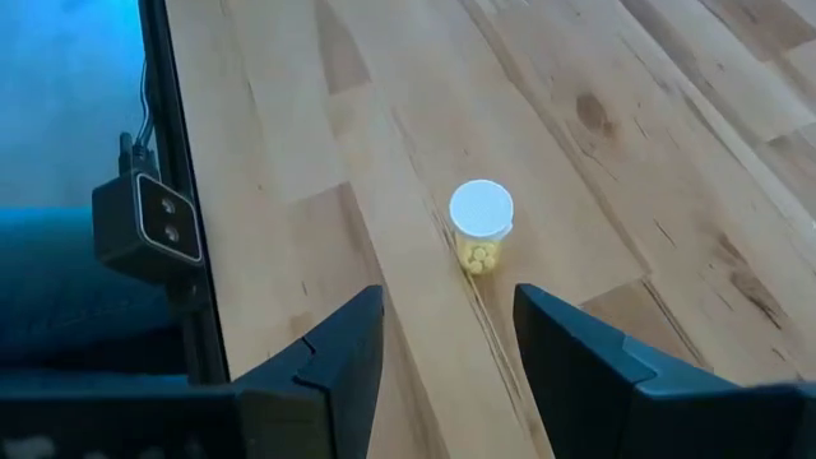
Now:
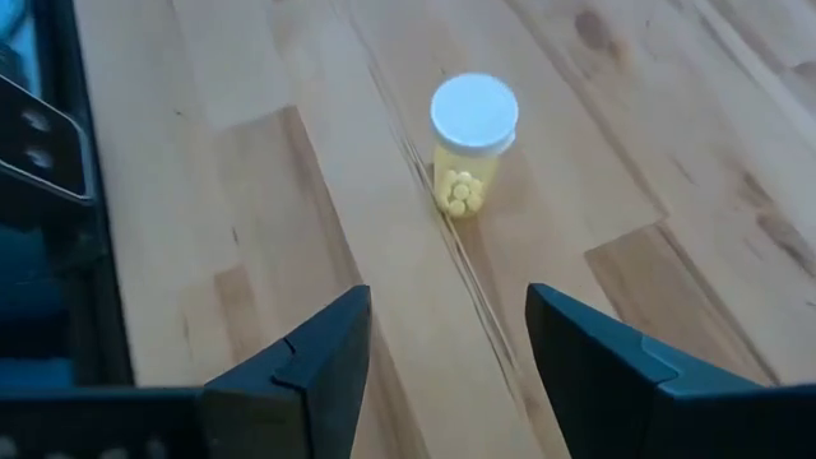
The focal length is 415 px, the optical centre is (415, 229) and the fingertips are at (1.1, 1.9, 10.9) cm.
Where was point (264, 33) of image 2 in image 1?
[324, 123]
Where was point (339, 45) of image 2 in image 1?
[383, 132]
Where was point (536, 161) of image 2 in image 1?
[540, 226]
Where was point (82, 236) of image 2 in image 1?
[194, 287]
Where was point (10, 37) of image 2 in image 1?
[146, 141]
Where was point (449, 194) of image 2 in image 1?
[469, 256]
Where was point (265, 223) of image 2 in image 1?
[326, 278]
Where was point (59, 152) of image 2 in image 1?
[181, 226]
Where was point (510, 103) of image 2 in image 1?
[508, 202]
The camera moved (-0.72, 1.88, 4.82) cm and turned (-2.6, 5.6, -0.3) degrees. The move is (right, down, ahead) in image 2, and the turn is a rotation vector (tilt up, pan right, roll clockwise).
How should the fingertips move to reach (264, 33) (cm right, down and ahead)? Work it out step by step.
In image 1: (324, 123)
Lens distortion: small
With the camera's turn undone = (324, 123) rotated by (2.6, -5.6, 0.3) degrees = (280, 99)
Parallax in y = 99 - 33 = 66 px
Pixels from centre = 99 - 229 = -130 px
Depth = (focal length * move down - pixels from centre * move ahead) / parallax = (415 * 1.88 - (-130) * 4.82) / 66 = (780.2 - (-626.6)) / 66 = 1406.8 / 66 = 21.3 cm
Right of the camera = (x - centre x) * depth / focal length = (264 - 415) * 21.3 / 415 = -7.8 cm
Down from the camera = (y - centre y) * depth / focal length = (33 - 229) * 21.3 / 415 = -10.1 cm
Offset = (right, down, depth) - fingertips = (-7.8, -10.1, 21.3) - (1.1, 1.9, 10.9) = (-8.9, -12.0, 10.4) cm
Would the fingertips close on that exact spot? no
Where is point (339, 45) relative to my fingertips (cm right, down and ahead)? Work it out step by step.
In image 1: (383, 132)
Lens distortion: small
With the camera's turn undone = (383, 132) rotated by (2.6, -5.6, 0.3) degrees = (342, 110)
Parallax in y = 110 - 45 = 65 px
Pixels from centre = 110 - 229 = -119 px
Depth = (focal length * move down - pixels from centre * move ahead) / parallax = (415 * 1.88 - (-119) * 4.82) / 65 = (780.2 - (-573.58)) / 65 = 1353.78 / 65 = 20.8 cm
Right of the camera = (x - centre x) * depth / focal length = (339 - 415) * 20.8 / 415 = -3.8 cm
Down from the camera = (y - centre y) * depth / focal length = (45 - 229) * 20.8 / 415 = -9.2 cm
Offset = (right, down, depth) - fingertips = (-3.8, -9.2, 20.8) - (1.1, 1.9, 10.9) = (-4.9, -11.1, 9.9) cm
Would the fingertips close on that exact spot? no
